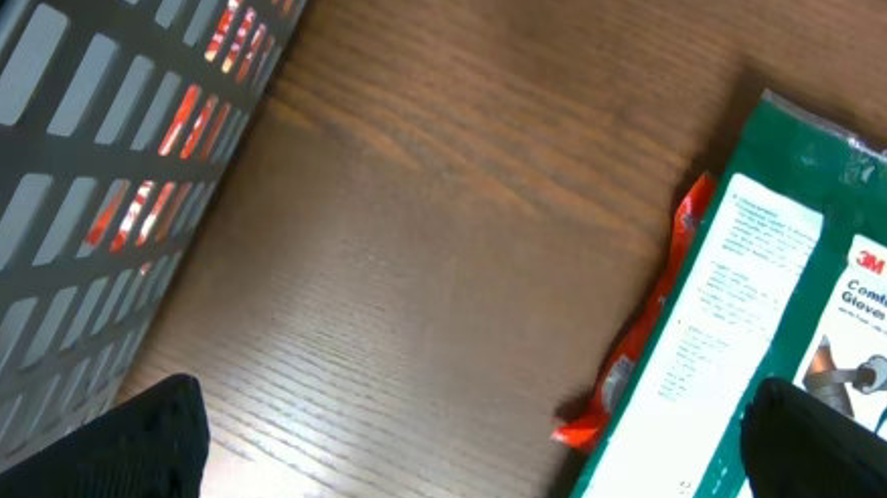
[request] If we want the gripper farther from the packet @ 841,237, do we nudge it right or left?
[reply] Left.
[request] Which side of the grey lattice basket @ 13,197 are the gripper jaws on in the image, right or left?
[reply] Right.
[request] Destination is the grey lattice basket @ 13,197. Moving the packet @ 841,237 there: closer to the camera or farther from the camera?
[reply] Closer.
